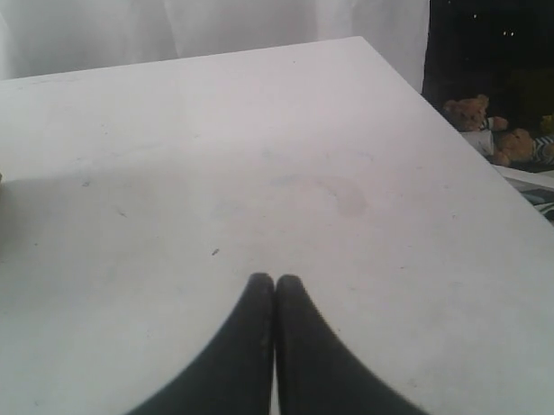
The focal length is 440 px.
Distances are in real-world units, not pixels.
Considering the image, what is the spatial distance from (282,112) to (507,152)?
1.223 meters

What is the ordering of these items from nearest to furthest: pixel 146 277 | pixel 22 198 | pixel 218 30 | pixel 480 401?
pixel 480 401 → pixel 146 277 → pixel 22 198 → pixel 218 30

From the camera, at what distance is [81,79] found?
0.644 meters

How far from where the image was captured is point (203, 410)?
6.2cm

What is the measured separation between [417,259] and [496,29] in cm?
195.6

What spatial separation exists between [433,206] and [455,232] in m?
0.033

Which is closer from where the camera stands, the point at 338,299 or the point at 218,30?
the point at 338,299

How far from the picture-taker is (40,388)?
0.272 metres

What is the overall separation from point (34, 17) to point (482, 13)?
5.861ft

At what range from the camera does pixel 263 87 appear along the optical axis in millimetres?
582

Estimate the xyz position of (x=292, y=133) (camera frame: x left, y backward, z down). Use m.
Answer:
(-0.017, -0.485, -0.081)

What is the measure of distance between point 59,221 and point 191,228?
0.396ft

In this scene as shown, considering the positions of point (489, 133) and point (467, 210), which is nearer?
point (467, 210)

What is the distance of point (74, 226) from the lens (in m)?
0.387

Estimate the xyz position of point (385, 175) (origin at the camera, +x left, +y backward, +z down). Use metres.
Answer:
(-0.101, -0.416, -0.030)

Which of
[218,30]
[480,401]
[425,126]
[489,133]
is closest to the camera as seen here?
[480,401]

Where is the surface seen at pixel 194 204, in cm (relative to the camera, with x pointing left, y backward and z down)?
(7.5, -40.0, -0.3)

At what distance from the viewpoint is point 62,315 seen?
0.313 meters

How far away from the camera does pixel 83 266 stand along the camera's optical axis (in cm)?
34.9

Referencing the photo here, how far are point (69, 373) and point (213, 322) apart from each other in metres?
0.091

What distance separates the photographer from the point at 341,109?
0.521 metres

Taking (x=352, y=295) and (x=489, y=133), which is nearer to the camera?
(x=352, y=295)

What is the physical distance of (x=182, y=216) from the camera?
38.7cm
